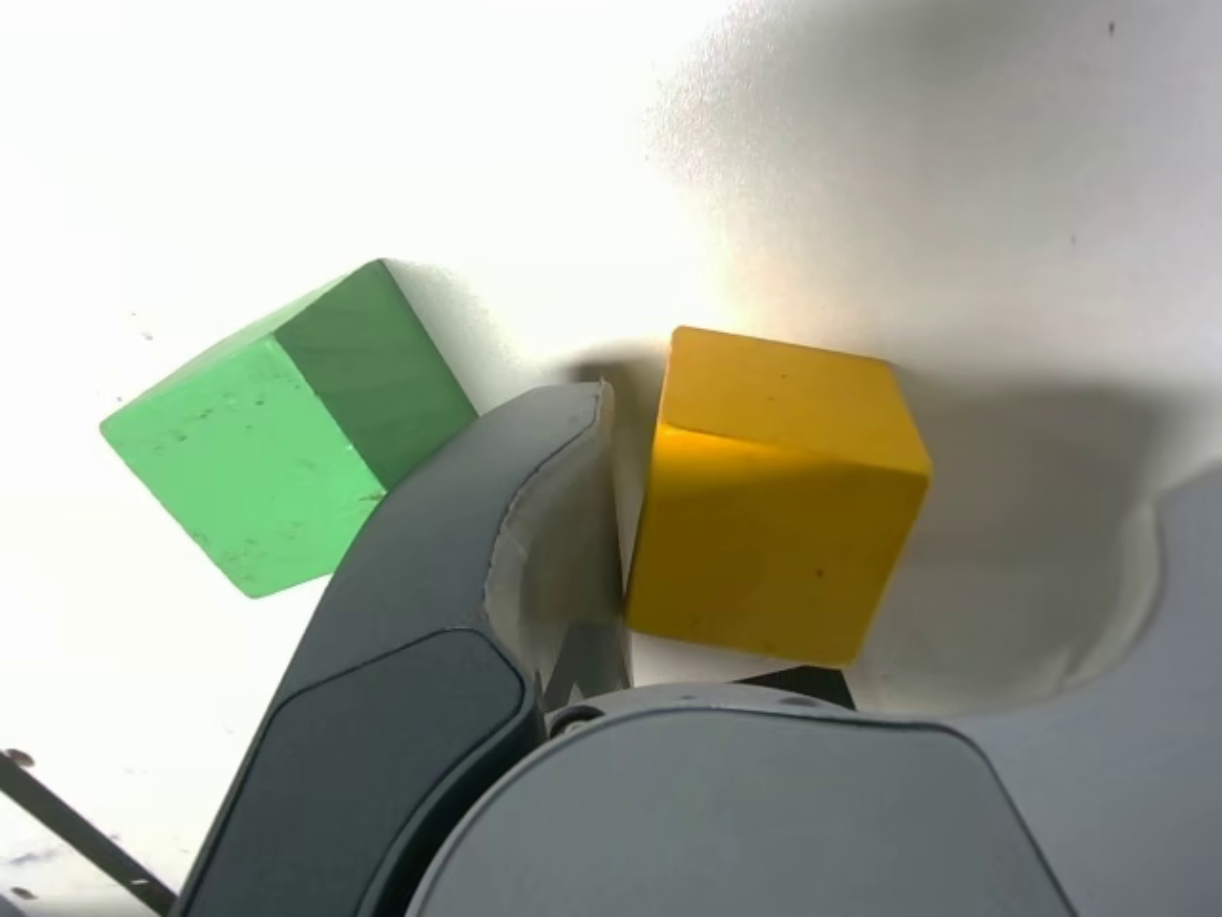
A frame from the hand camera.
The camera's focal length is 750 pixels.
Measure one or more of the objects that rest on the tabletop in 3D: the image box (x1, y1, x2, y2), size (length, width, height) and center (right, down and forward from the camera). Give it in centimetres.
yellow cube: [628, 329, 930, 667], [3.9, 3.7, 4.3], [2.5, 0.4, 13.0] cm
green cube: [101, 262, 475, 596], [4.0, 3.9, 4.0], [-5.4, -0.8, 13.6] cm

